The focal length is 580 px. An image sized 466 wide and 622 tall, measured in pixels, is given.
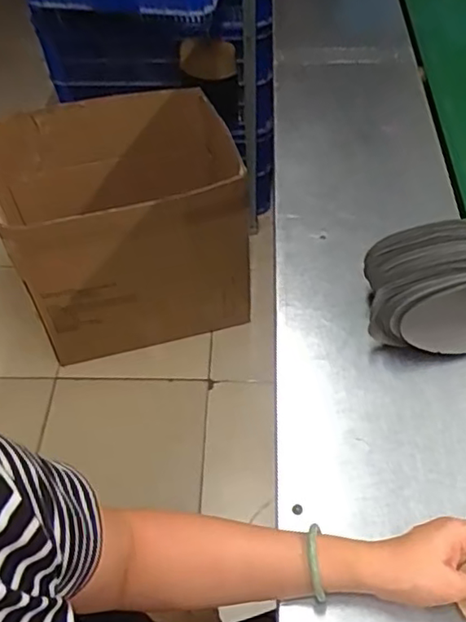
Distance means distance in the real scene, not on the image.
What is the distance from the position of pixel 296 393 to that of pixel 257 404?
0.87 metres

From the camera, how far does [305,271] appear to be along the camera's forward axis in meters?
0.72

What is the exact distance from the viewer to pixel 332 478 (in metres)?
0.55

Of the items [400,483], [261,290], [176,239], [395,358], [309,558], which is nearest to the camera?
[309,558]

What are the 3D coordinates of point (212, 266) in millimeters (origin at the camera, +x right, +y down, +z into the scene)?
(-51, -109, 1459)

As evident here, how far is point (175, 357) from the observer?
1567 mm

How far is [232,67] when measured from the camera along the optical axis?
1.55m

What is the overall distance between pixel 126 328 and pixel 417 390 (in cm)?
99.1

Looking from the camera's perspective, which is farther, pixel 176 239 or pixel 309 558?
pixel 176 239

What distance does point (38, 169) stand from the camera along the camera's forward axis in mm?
1569

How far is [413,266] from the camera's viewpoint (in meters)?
0.62

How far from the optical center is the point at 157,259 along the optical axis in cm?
132.5

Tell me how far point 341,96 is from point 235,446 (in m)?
0.83

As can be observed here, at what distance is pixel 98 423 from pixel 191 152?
2.386 ft

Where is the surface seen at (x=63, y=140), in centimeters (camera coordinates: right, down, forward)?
(-42.9, -42.9, 150.3)

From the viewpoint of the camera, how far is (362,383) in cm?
61.8

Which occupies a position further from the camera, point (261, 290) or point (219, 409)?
point (261, 290)

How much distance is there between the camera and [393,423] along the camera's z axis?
583 millimetres

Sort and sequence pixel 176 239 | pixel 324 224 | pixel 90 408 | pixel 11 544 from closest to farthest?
1. pixel 11 544
2. pixel 324 224
3. pixel 176 239
4. pixel 90 408

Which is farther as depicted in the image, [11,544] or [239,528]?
[239,528]

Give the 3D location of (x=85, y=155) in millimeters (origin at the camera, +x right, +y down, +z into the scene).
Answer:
(-382, -404, 1544)

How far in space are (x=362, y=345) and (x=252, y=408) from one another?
840 millimetres

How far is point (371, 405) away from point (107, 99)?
1174 mm
